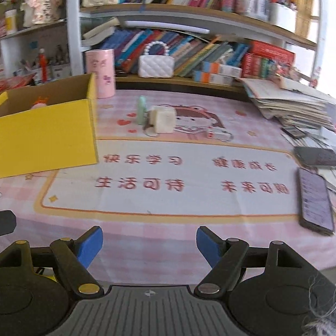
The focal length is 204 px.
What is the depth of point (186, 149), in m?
0.386
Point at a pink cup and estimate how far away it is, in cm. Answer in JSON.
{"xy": [100, 72], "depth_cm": 54.9}
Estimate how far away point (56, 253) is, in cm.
7.8
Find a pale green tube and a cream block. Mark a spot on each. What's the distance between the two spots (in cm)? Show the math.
Pale green tube: at (141, 109), depth ~ 43.5 cm
Cream block: at (163, 118), depth ~ 40.8 cm
Offset across the image ~ 5.5 cm
Depth offset = 43.5 - 40.8 = 2.7 cm
Distance = sqrt(offset across the image**2 + depth offset**2) = sqrt(5.5**2 + 2.7**2) = 6.1 cm
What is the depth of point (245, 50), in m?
0.602
